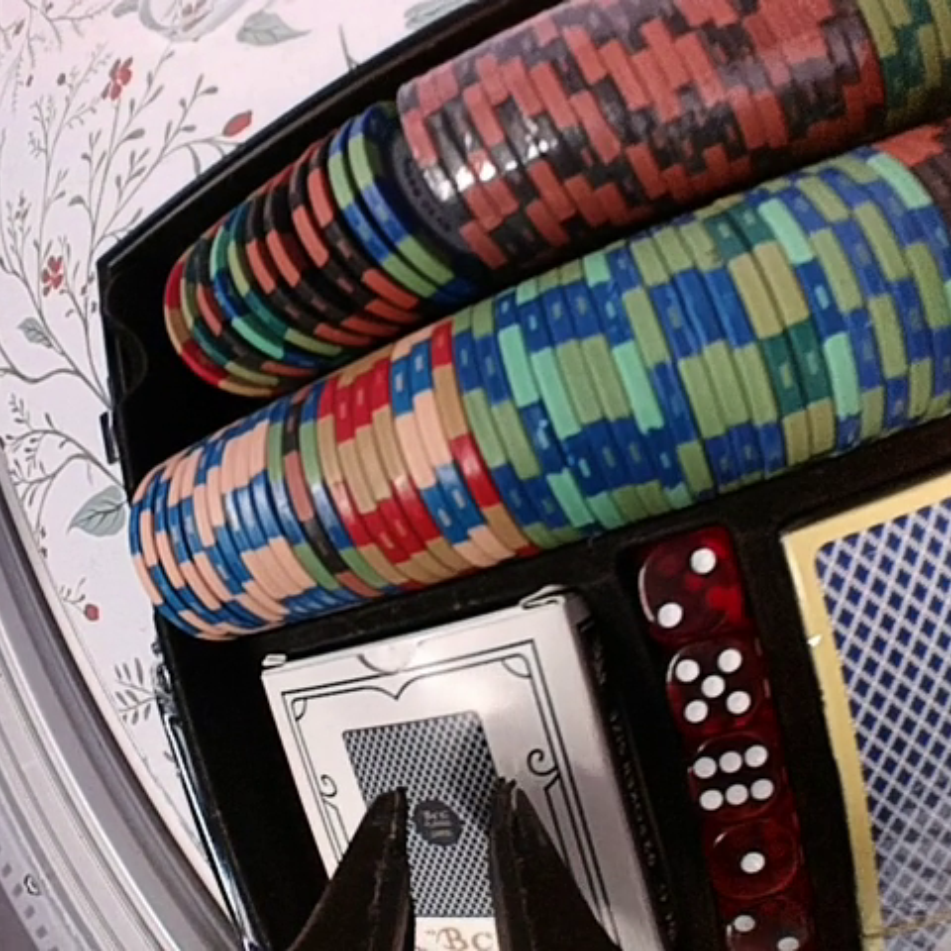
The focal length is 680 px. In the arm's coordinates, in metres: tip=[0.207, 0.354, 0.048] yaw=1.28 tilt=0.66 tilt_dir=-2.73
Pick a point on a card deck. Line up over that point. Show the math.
Card deck: at (456, 763)
Spot straight below the gripper: (447, 816)
Gap right in the picture ≈ -0.004 m
Gap up in the picture ≈ 0.004 m
Picture right, in the arm's axes = (cos(yaw), sin(yaw)) = (cos(1.28), sin(1.28)) = (0.287, 0.958)
Picture up, in the arm's axes = (-sin(yaw), cos(yaw)) = (-0.958, 0.287)
Move = gap right × picture right + gap up × picture up = -0.004 × (0.287, 0.958) + 0.004 × (-0.958, 0.287) = (-0.005, -0.003) m
Target = tip + move = (0.207, 0.354) + (-0.005, -0.003) = (0.202, 0.351) m
Distance to move = √((-0.005)² + (-0.003)²) = 0.006 m
Lined up before moving (within 0.02 m)? 0.006 < 0.02, so yes
